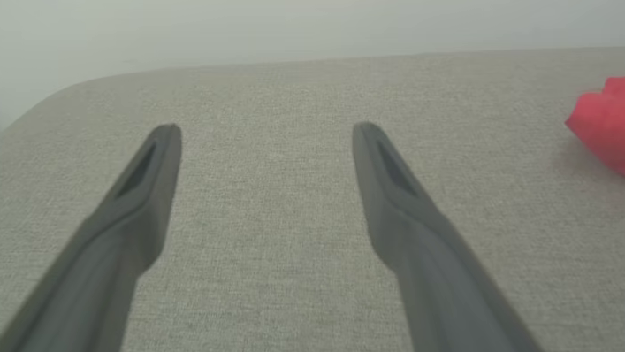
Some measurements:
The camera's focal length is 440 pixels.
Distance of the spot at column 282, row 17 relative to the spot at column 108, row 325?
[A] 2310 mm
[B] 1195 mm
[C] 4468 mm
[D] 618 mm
D

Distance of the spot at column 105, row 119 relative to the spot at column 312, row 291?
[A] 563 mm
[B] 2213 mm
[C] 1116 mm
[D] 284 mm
D

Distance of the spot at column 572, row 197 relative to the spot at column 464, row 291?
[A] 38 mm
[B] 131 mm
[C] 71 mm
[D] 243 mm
D

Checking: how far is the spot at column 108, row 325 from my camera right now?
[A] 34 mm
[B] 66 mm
B

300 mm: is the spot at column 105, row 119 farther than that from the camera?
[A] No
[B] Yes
B

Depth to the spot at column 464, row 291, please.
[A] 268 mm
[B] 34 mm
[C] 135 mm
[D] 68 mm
D

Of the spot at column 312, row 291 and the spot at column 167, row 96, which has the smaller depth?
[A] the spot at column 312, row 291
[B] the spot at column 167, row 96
A

